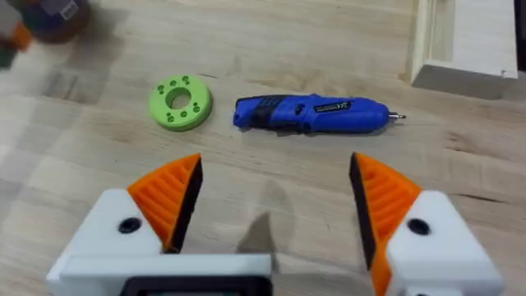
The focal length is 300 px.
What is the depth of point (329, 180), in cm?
39.3
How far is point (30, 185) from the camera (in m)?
0.423
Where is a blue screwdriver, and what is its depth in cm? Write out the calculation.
Location: (311, 113)
Edge pixels: (234, 113), (397, 113)
Span in the image = 397 - 234 = 163 px
True span ≈ 22.1 cm
Distance from the camera = focal length · true span / span in the image = 300 · 22.1 / 163 = 40.7 cm
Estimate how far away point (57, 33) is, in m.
0.501
